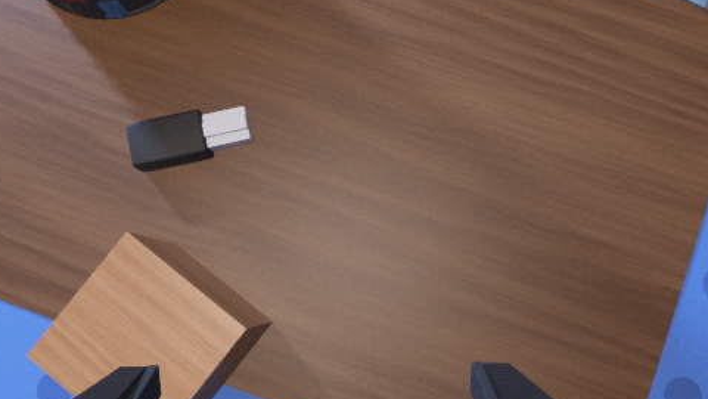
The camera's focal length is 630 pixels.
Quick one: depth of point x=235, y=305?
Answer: approx. 19.5 cm
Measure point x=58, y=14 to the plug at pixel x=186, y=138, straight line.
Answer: approx. 7.3 cm
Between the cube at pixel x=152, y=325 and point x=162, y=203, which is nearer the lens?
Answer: the cube at pixel x=152, y=325
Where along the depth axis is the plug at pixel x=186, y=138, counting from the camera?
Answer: approx. 21.6 cm
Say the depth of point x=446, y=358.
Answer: approx. 21.3 cm
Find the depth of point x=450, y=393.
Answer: approx. 21.1 cm
